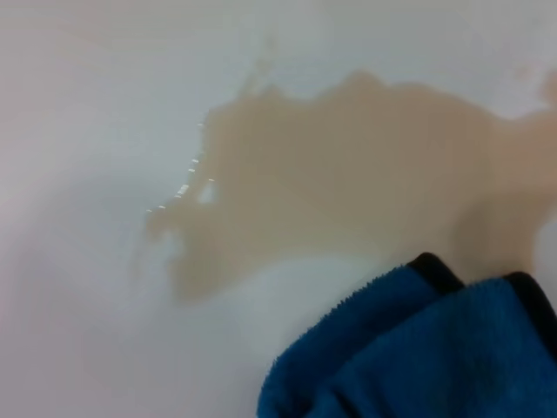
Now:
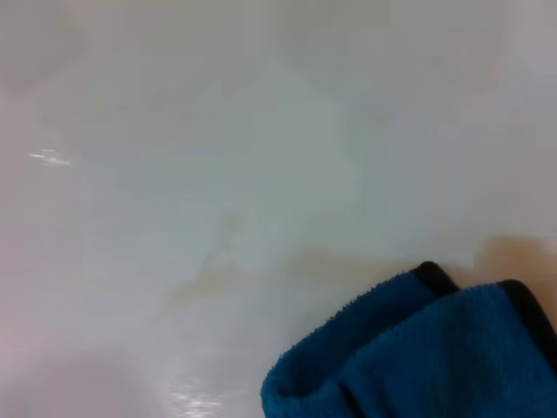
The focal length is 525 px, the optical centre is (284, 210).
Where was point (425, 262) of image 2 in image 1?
moved
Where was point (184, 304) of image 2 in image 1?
[214, 127]
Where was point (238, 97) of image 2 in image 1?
out of view
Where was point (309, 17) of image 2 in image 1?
out of view
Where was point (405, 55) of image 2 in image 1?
out of view
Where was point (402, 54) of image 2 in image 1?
out of view
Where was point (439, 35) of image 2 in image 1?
out of view
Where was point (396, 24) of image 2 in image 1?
out of view
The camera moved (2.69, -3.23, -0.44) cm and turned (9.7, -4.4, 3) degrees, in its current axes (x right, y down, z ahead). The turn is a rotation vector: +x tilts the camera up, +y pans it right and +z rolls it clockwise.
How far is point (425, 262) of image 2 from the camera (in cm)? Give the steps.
Same point in image 1: it moved, so can't triangulate
Depth by eye ≈ 19.2 cm
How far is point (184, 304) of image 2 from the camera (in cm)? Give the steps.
Same point in image 1: (214, 127)
Lens distortion: small
With the camera's turn undone = (214, 127) rotated by (-9.7, 4.4, -3) degrees = (253, 219)
Disparity in y = 219 - 304 = -85 px
Pixels from centre = 219 - 210 = 9 px
Depth = (focal length * move down - pixels from centre * move ahead) / disparity = (525 * (-3.23) - 9 * (-0.44)) / (-85) = (-1695.75 - (-3.96)) / (-85) = -1691.79 / (-85) = 19.9 cm
